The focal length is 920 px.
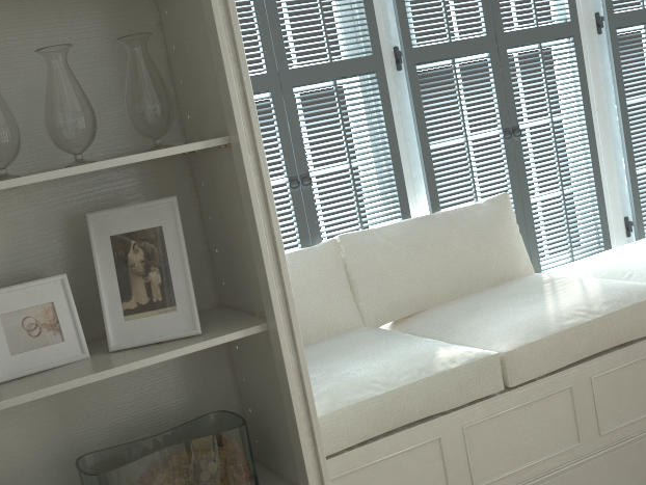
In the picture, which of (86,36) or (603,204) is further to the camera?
(603,204)

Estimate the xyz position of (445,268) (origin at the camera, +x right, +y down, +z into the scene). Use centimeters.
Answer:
(44, 10, 337)

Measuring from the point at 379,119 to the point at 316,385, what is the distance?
122 centimetres

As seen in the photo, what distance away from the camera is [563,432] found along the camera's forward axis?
2.89 m

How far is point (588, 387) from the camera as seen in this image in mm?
2923

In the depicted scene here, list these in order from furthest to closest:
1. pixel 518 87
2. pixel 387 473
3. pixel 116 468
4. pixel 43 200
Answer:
pixel 518 87 → pixel 387 473 → pixel 43 200 → pixel 116 468

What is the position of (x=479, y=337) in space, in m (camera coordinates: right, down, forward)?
(0.49, 0.30, 2.93)

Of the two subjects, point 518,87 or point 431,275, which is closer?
point 431,275

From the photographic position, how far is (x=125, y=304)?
199 centimetres

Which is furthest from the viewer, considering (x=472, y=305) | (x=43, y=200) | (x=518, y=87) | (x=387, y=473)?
(x=518, y=87)

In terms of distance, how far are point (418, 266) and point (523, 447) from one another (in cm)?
79

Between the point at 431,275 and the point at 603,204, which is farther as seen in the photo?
the point at 603,204

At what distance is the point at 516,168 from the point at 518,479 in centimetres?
137

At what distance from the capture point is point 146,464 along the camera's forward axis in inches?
77.5

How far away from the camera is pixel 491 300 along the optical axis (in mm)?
3282

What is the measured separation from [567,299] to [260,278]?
58.1 inches

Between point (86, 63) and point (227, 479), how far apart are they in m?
1.00

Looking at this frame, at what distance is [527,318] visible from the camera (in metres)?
2.97

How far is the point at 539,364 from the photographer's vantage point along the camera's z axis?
2815 mm

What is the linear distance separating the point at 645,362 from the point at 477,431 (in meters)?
0.69

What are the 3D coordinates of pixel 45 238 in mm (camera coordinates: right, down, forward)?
(-634, -9, 2084)

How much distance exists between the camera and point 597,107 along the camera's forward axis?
396 cm

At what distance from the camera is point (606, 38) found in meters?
4.00
